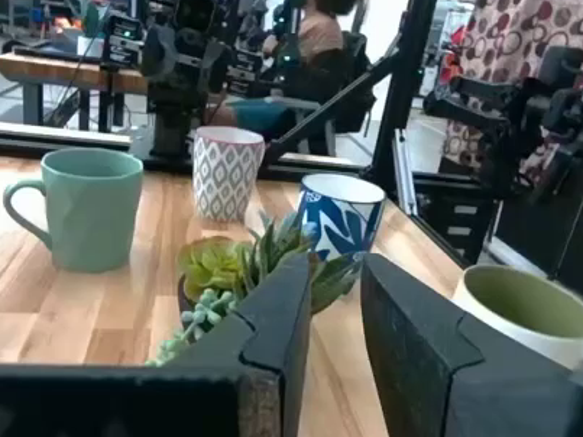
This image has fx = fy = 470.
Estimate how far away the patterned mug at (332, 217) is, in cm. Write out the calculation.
Physical size ≈ 7.6 cm
Endpoints: (300, 213), (380, 223)
Size in pixels = √((380 - 300)² + (223 - 213)²) = 81 px
Distance from the camera = focal length × physical size / size in pixels = 470 × 7.6 / 81 = 44.1 cm
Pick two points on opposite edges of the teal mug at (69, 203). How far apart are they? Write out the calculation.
Physical size ≈ 11.8 cm
Endpoints: (59, 269), (79, 149)
Size in pixels = √((79 - 59)² + (269 - 149)²) = 122 px
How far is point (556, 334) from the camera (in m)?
0.351
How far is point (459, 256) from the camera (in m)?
0.611
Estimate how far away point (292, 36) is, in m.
2.130
